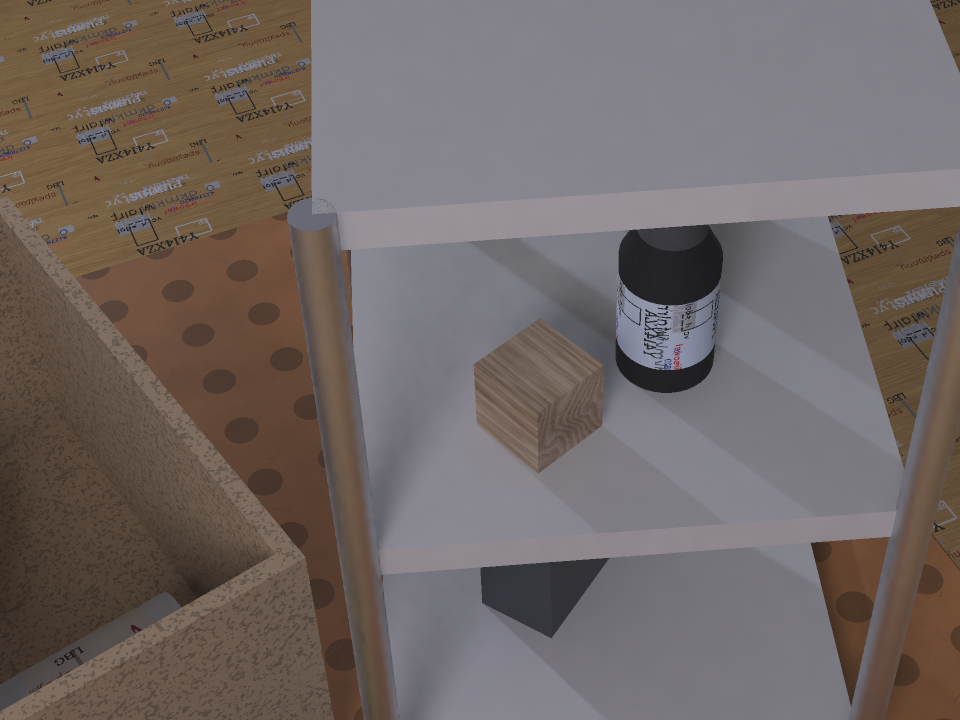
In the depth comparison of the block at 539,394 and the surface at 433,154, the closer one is the surface at 433,154.
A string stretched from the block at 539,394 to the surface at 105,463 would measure 37cm.
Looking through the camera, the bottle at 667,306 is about 74cm away.
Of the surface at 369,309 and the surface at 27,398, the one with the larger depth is the surface at 27,398.
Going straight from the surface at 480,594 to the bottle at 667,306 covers 26cm.
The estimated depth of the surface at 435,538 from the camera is 73cm.
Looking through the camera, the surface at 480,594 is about 94cm away.
